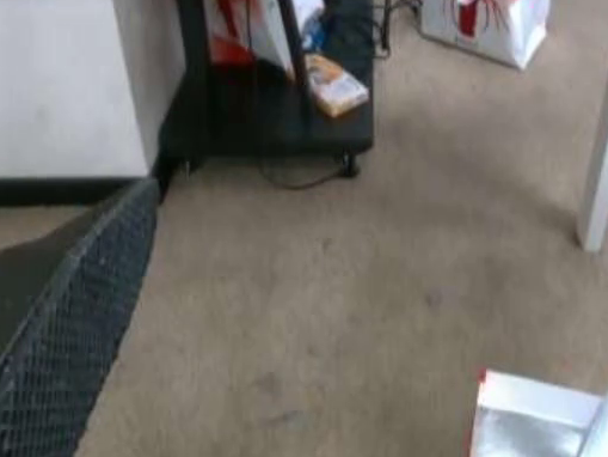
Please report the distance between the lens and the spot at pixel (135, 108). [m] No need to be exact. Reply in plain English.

Estimated at 1.05 m.

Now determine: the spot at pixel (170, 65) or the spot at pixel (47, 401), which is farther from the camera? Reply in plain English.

The spot at pixel (170, 65), I'd say.

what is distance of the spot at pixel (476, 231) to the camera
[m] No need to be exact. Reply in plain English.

Depth: 1.04 m.

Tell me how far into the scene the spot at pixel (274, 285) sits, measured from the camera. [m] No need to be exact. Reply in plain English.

0.99 m or so.

